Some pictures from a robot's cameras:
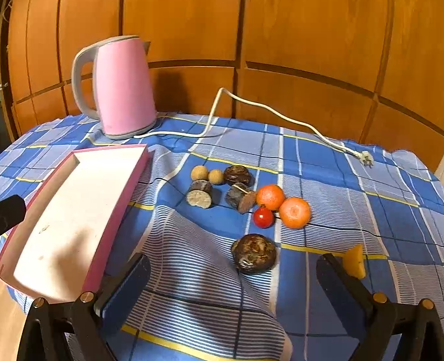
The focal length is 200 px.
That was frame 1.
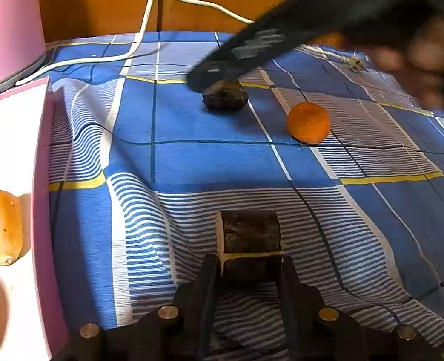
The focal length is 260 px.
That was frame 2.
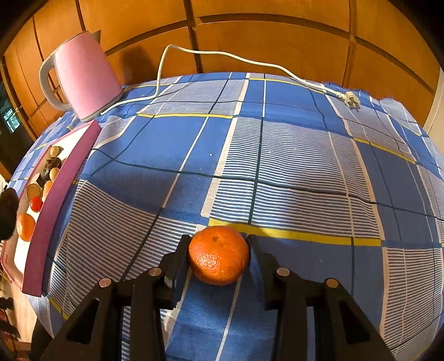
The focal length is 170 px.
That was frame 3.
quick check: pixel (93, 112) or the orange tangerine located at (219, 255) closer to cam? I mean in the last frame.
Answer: The orange tangerine located at (219, 255)
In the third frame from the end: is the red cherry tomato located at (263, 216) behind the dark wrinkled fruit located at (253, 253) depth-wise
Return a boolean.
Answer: True
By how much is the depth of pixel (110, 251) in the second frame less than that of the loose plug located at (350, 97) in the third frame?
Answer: 9.5 cm
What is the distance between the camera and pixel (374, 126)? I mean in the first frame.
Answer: 44.9 cm
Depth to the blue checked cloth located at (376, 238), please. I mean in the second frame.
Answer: 15.4 cm
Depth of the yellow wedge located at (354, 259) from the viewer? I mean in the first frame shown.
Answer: 18.6 cm
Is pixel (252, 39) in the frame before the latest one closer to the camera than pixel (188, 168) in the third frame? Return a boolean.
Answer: True
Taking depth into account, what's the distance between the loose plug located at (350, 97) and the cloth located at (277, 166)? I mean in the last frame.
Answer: 26.3 cm
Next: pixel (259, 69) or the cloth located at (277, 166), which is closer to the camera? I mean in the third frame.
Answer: The cloth located at (277, 166)
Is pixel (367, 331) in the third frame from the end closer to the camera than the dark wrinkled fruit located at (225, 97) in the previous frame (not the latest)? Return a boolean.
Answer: True
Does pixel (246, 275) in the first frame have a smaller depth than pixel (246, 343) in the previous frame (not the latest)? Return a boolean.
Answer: False
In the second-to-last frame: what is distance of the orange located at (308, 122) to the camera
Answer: 20.7 cm
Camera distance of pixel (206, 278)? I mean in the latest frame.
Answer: 9.1 cm
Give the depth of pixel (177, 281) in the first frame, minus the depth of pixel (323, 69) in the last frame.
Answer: -10.5 cm
